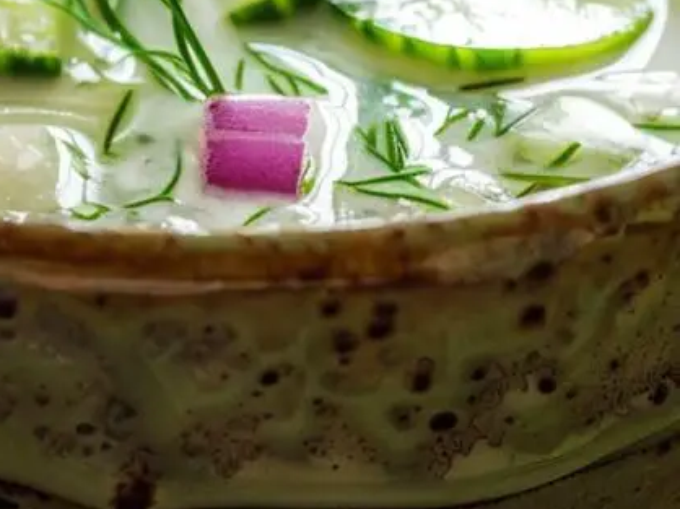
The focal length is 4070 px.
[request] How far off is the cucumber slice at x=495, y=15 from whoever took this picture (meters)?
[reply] 0.396
